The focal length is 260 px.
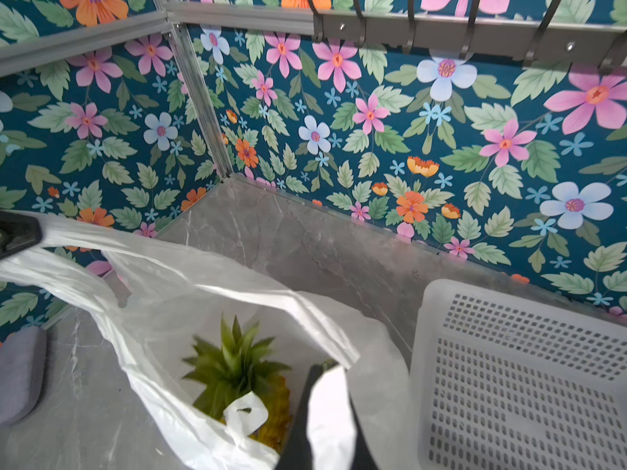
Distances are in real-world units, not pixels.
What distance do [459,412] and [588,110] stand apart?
1.405 ft

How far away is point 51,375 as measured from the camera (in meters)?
0.496

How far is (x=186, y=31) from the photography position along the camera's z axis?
2.000 feet

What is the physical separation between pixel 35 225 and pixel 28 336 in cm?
55.5

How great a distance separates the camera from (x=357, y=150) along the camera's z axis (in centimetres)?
56.3

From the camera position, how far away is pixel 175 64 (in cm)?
64.9

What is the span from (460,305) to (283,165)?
1.713ft

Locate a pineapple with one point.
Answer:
[235, 366]

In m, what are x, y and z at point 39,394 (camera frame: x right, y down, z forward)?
(-0.477, 0.259, 0.475)

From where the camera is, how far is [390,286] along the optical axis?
1.823 ft

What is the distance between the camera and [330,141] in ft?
1.930

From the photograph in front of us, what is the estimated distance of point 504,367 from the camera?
0.433 m

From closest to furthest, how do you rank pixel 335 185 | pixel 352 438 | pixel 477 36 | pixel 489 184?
pixel 352 438 < pixel 477 36 < pixel 489 184 < pixel 335 185

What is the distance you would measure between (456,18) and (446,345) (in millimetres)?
463

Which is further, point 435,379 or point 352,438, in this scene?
point 435,379

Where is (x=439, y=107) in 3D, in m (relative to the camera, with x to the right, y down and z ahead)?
(0.207, -0.195, 0.424)

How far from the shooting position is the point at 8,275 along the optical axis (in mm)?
158

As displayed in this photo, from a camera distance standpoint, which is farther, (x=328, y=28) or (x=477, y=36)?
(x=328, y=28)
